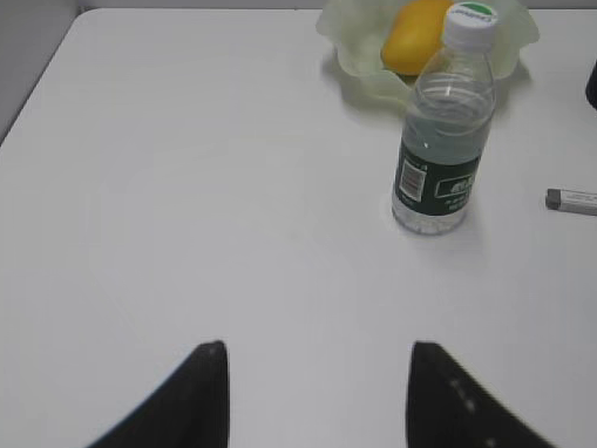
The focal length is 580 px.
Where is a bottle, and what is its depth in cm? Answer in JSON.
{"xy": [450, 108], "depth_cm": 37.1}
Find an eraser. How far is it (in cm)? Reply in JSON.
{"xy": [560, 199], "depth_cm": 46.2}
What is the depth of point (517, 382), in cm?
37.0
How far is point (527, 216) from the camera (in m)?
0.464
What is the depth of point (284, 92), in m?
0.581
